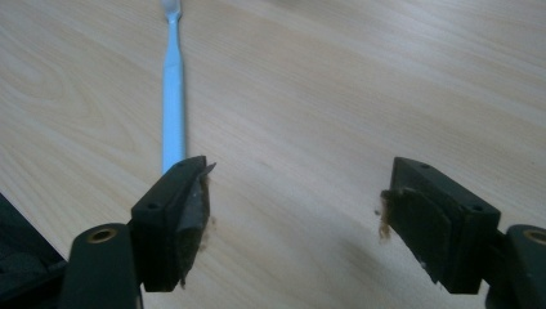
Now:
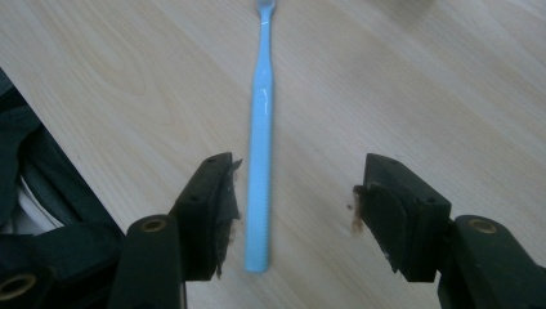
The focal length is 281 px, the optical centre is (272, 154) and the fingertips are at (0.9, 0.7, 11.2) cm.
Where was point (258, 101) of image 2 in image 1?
[167, 77]
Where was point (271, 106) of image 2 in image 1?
[179, 80]
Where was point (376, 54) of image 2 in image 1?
[270, 30]
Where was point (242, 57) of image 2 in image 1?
[154, 51]
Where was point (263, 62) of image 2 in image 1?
[171, 50]
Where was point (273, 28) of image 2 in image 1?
[181, 28]
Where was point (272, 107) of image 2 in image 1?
[182, 81]
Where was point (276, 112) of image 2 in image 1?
[186, 86]
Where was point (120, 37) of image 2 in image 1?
[42, 58]
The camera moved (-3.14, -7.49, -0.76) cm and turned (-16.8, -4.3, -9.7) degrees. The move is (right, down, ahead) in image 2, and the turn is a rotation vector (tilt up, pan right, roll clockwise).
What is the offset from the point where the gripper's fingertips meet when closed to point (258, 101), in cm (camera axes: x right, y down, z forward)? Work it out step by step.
Same point in image 1: (167, 77)
Lens distortion: small
Corrected for the turn = (167, 77) rotated by (16.8, 4.3, 9.7) degrees = (201, -37)
Parallax in y = -37 − 101 = -138 px
Pixels from centre = -37 − 154 = -191 px
Depth = (focal length × move down − pixels from centre × move ahead) ÷ parallax = (281 × (-7.49) − (-191) × (-0.76)) ÷ (-138) = (-2104.69 − 145.16) ÷ (-138) = -2249.85 ÷ (-138) = 16.3 cm
Right of the camera = (x − centre x) × depth ÷ focal length = (258 − 272) × 16.3 ÷ 281 = -0.8 cm
Down from the camera = (y − centre y) × depth ÷ focal length = (101 − 154) × 16.3 ÷ 281 = -3.1 cm
From the fingertips = (right, down, depth) − fingertips = (-0.8, -3.1, 16.3) − (0.9, 0.7, 11.2) = (-1.7, -3.8, 5.1) cm
Is that point where the fingertips would close? no
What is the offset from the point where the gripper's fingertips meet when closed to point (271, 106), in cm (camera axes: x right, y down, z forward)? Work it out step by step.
Same point in image 1: (179, 80)
Lens distortion: small
Corrected for the turn = (179, 80) rotated by (16.8, 4.3, 9.7) degrees = (213, -31)
Parallax in y = -31 − 106 = -137 px
Pixels from centre = -31 − 154 = -185 px
Depth = (focal length × move down − pixels from centre × move ahead) ÷ parallax = (281 × (-7.49) − (-185) × (-0.76)) ÷ (-137) = (-2104.69 − 140.6) ÷ (-137) = -2245.29 ÷ (-137) = 16.4 cm
Right of the camera = (x − centre x) × depth ÷ focal length = (271 − 272) × 16.4 ÷ 281 = -0.1 cm
Down from the camera = (y − centre y) × depth ÷ focal length = (106 − 154) × 16.4 ÷ 281 = -2.8 cm
From the fingertips = (right, down, depth) − fingertips = (-0.1, -2.8, 16.4) − (0.9, 0.7, 11.2) = (-1.0, -3.5, 5.2) cm
Is that point where the fingertips would close? no
